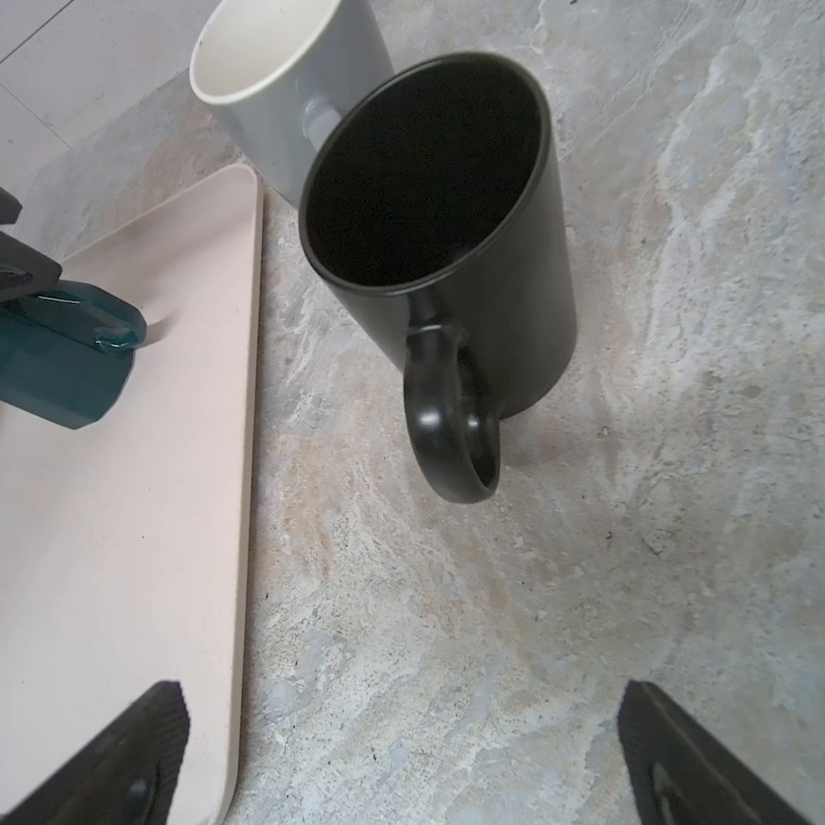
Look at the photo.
Tell me how to nudge the arm so it's aiming right at the black mug at [493, 284]. Report lengths in millimetres. A rough figure will do.
25 mm to the right / 65 mm up
how far do my fingers have to go to hit the dark teal mug at [45, 350], each way
Report lengths in millimetres. A rough figure will do.
224 mm to the left / 4 mm up / 216 mm forward
How far forward is the black mug at [493, 284], measured from the fingertips along where the gripper points, in millimetres? A rough figure will do.
about 75 mm
